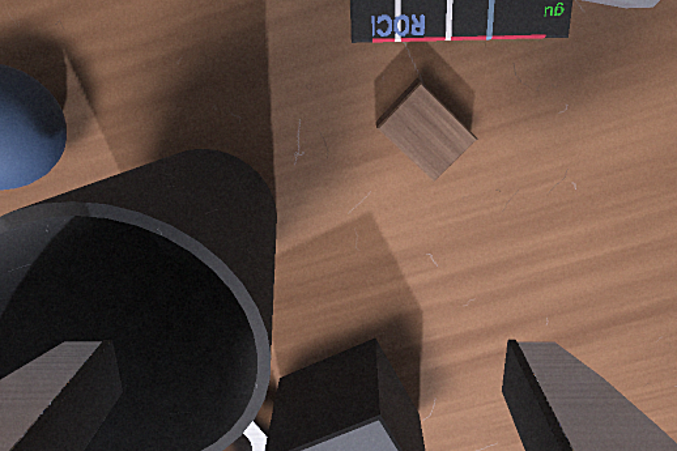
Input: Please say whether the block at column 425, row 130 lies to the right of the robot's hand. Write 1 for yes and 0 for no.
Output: 1
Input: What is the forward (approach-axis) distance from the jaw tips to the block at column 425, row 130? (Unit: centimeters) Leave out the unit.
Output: 8.2
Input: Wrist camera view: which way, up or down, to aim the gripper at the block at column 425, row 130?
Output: up
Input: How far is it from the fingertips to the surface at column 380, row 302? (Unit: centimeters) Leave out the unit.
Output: 10.5
